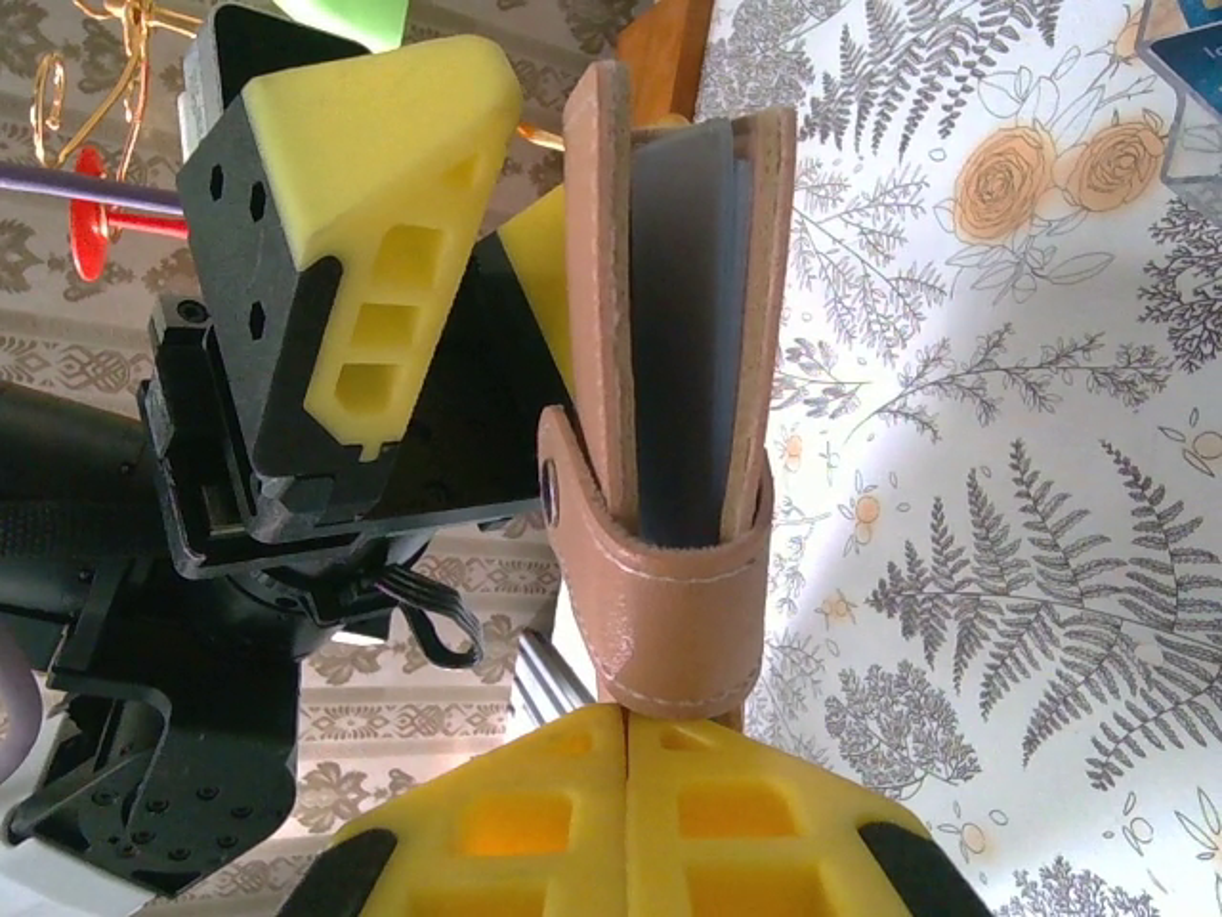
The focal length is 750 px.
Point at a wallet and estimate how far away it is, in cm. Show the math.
Location: (655, 478)
Opposite edges: (640, 711), (677, 129)
Apparent span = √((677 − 640)² + (711 − 129)²) = 583 px
Physical span ≈ 6.3 cm
Depth = focal length × physical span ÷ apparent span = 750 × 6.3 ÷ 583 = 8.1 cm
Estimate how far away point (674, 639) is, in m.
0.079
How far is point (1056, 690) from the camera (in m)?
0.225
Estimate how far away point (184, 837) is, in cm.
22.1
